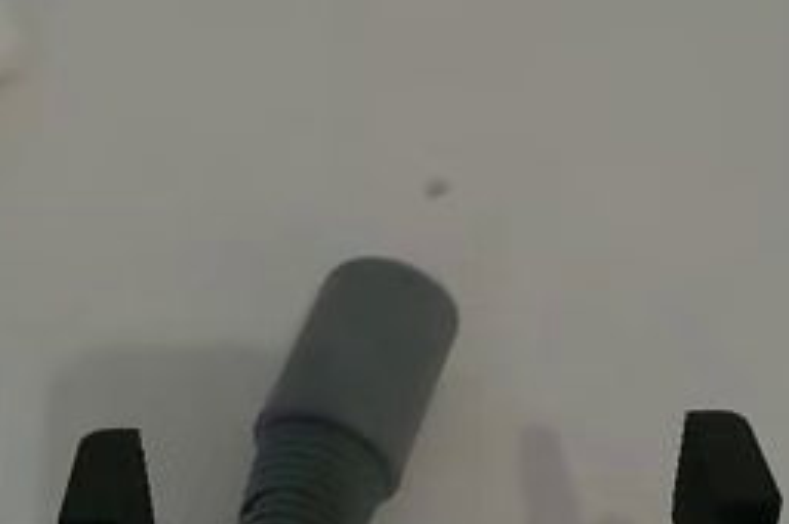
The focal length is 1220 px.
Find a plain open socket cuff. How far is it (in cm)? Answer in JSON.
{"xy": [359, 349], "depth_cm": 21.4}
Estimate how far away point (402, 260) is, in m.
0.251
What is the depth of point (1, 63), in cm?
26.6
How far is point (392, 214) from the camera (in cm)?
25.7
